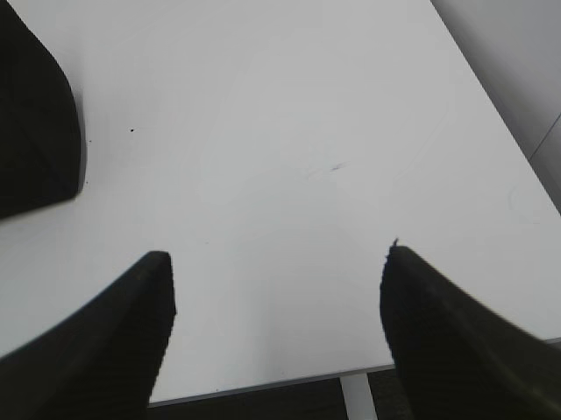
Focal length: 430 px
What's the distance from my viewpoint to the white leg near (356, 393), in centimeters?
87.0
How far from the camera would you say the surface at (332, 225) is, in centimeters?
36.5
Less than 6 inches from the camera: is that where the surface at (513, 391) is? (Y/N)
Y
